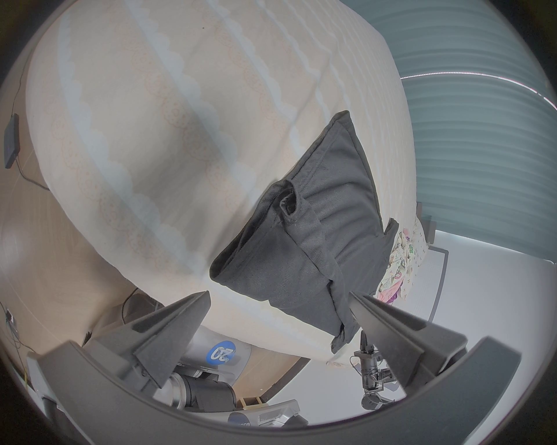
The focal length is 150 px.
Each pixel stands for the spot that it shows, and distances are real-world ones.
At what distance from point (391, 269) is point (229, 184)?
735 millimetres

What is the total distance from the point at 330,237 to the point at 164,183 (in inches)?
7.98

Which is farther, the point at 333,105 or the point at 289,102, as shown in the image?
the point at 333,105

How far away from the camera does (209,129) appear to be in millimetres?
97

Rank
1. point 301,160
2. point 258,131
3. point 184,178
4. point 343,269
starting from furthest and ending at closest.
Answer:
1. point 343,269
2. point 301,160
3. point 258,131
4. point 184,178

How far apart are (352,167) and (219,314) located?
27.2 centimetres

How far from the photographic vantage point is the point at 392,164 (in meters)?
0.392

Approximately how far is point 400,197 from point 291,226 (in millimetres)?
650

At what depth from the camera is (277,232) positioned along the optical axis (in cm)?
15.1

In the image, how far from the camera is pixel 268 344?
0.665ft

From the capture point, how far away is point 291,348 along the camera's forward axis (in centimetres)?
24.5

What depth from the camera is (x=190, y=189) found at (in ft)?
0.328

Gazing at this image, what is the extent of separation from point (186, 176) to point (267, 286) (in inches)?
5.14

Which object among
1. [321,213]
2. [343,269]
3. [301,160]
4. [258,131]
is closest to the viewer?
[258,131]

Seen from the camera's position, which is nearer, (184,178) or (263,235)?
(184,178)

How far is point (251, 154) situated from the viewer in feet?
0.404

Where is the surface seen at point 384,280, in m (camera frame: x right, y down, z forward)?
(0.476, 0.259, 0.564)

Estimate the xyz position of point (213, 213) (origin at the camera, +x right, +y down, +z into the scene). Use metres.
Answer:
(-0.051, -0.008, 0.114)

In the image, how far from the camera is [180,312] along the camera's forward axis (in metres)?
0.060

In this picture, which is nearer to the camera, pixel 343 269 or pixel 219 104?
pixel 219 104

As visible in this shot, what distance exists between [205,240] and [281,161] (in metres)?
0.102

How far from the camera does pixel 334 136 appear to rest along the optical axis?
18.2 cm

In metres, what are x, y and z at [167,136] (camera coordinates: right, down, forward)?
(-0.076, -0.060, 0.081)
